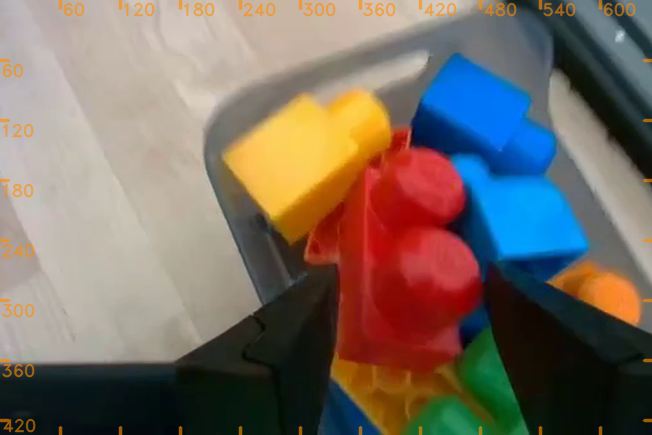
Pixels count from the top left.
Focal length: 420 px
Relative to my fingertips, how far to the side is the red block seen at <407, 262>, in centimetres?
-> 0.1 cm to the left
